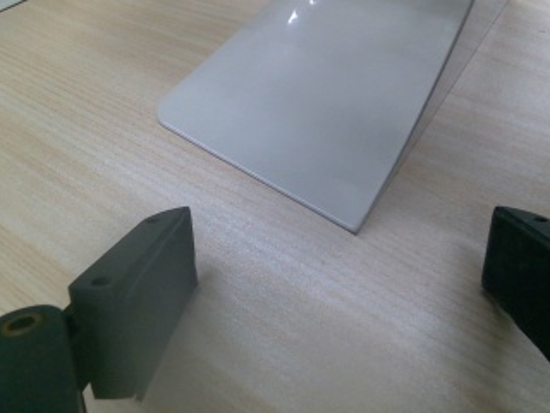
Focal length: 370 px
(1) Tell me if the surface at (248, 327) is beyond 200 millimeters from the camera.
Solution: No
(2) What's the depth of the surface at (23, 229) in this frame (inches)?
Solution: 4.7 inches
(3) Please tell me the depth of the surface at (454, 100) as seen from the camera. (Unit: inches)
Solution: 5.1 inches
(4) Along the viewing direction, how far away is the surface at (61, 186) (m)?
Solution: 0.126 meters
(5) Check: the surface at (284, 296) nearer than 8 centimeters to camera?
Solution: No
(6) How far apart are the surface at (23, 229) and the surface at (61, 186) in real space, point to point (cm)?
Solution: 1.7 centimeters
